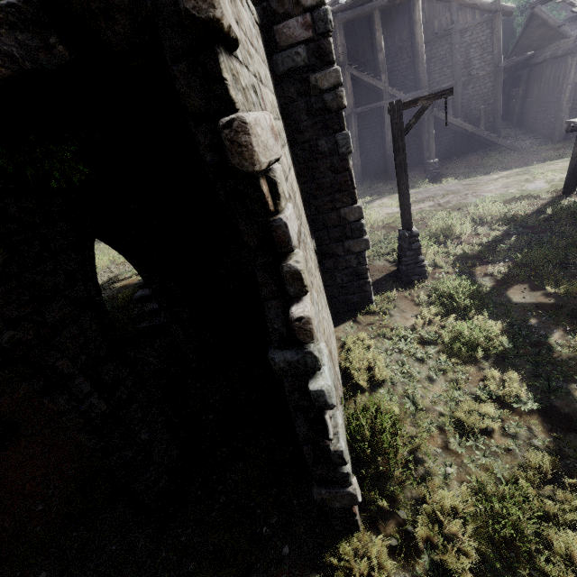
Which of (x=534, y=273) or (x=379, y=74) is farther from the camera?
(x=379, y=74)

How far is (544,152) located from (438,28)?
34.4ft

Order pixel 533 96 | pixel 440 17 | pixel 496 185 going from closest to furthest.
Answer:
1. pixel 496 185
2. pixel 440 17
3. pixel 533 96

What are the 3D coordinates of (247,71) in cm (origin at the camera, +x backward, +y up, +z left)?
(-286, 215, 41)

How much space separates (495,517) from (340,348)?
402cm

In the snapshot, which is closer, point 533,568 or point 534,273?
point 533,568

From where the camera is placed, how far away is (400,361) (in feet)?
22.2

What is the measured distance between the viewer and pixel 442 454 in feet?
16.4

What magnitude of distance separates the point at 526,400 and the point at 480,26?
79.2ft

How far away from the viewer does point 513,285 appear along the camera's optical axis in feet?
27.5

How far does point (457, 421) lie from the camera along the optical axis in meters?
5.45

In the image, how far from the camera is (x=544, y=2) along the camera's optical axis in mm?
19047

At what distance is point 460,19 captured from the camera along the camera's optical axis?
60.3ft

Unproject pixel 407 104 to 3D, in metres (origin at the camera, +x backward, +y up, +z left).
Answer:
(-7.50, 4.80, -3.11)

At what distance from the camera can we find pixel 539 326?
271 inches

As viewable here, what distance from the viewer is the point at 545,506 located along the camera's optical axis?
407 cm

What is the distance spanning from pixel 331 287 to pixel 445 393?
3.77 meters

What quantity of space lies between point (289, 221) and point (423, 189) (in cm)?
1708

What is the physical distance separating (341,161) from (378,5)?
57.8 ft

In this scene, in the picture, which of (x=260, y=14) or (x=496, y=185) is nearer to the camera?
(x=260, y=14)

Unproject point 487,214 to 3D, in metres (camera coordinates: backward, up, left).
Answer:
(-12.05, 3.11, -8.31)

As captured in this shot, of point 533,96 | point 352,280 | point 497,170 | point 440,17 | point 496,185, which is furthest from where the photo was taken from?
point 533,96

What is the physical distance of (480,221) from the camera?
40.2ft
